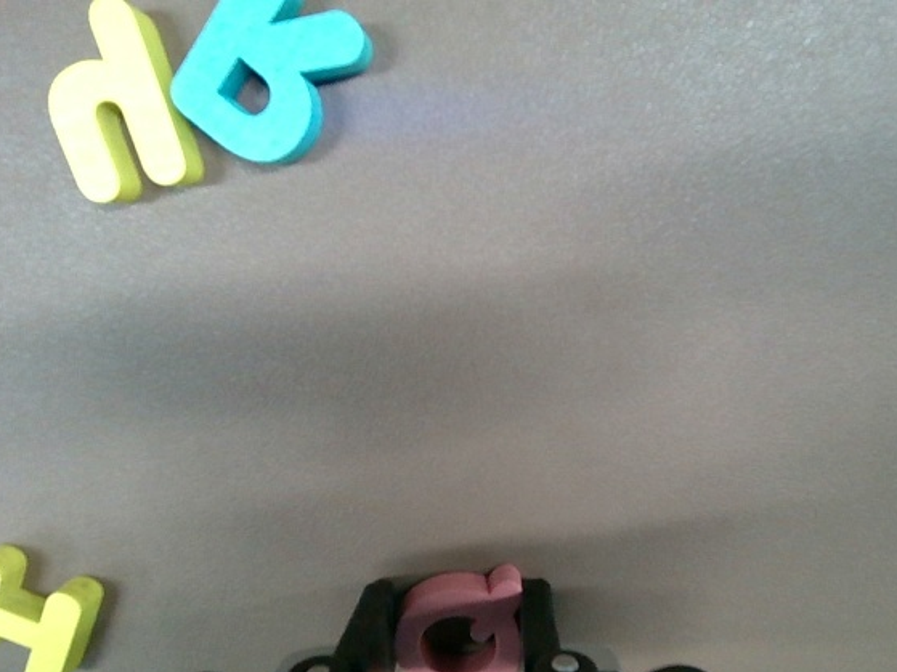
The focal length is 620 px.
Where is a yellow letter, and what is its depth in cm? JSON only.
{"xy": [129, 80], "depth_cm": 11.8}
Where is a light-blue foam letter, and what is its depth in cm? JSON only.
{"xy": [296, 52], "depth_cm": 11.5}
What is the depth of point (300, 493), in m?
0.150
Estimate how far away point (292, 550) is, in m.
0.155
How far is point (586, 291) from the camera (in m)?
0.133
